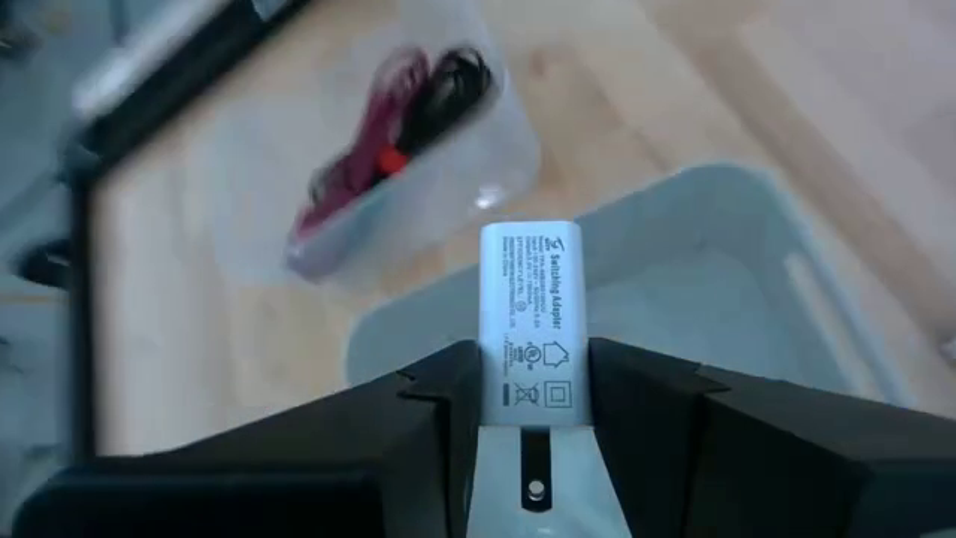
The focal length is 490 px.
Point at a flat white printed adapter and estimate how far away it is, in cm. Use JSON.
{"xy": [534, 320], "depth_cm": 10.1}
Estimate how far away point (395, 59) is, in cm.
36.9
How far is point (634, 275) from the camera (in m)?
0.250
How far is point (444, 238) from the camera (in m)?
0.309
